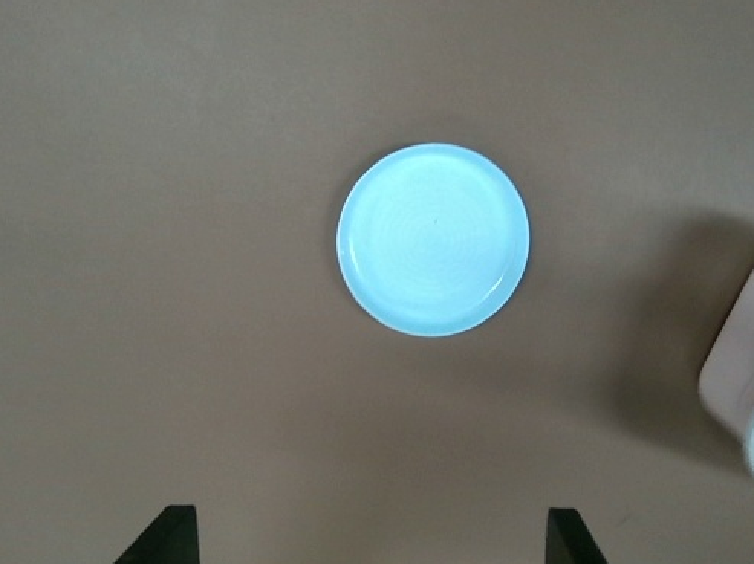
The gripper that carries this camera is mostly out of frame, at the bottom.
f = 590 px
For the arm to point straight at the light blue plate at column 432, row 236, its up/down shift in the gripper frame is 10.6 cm up.
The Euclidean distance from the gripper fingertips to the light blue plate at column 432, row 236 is 44.5 cm.
